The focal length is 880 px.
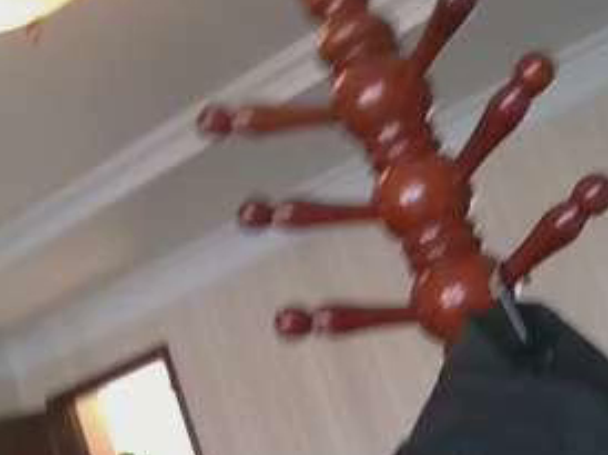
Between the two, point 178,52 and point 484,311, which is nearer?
point 484,311

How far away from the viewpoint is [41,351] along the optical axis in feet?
16.823

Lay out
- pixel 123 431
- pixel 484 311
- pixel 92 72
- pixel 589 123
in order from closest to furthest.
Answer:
pixel 484 311
pixel 92 72
pixel 589 123
pixel 123 431

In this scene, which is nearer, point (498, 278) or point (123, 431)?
point (498, 278)

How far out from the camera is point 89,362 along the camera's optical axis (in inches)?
194.91

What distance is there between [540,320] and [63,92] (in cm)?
246.3

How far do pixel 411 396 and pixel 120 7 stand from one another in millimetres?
2224

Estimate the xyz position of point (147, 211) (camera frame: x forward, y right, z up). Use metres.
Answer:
(3.840, -0.675, 0.059)

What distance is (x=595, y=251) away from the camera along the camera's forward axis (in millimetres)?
3620

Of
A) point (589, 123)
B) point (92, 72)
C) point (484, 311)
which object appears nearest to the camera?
point (484, 311)

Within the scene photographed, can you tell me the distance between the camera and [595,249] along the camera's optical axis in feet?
11.877

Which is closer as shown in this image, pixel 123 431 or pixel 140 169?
pixel 140 169

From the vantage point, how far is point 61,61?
2.693 metres

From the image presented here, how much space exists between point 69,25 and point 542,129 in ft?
6.896

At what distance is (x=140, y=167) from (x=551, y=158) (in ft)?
5.624

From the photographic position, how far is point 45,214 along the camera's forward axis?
368.0 centimetres

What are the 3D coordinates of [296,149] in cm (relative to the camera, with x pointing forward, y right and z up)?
(377.4, -3.1, 31.7)

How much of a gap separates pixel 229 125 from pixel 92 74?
7.278 feet

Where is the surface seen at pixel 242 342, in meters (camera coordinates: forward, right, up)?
(4.465, -0.312, -0.597)

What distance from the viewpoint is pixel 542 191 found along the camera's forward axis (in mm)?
3780

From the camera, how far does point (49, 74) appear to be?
2753mm

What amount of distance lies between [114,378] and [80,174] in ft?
5.654

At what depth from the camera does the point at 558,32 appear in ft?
11.543
